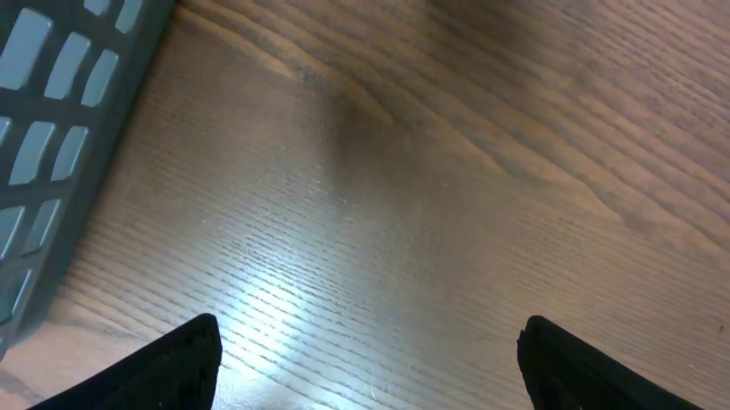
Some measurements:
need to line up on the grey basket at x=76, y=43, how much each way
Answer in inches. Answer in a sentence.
In the wrist camera view, aligning the jaws with the grey basket at x=76, y=43 takes a move of 4.3 in to the left and 2.6 in up.

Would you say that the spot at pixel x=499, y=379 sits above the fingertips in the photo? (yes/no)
No.

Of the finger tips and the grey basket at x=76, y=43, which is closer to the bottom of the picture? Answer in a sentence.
The finger tips are nearer the bottom of the picture than the grey basket at x=76, y=43.

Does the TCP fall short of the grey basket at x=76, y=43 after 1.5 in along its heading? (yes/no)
Yes

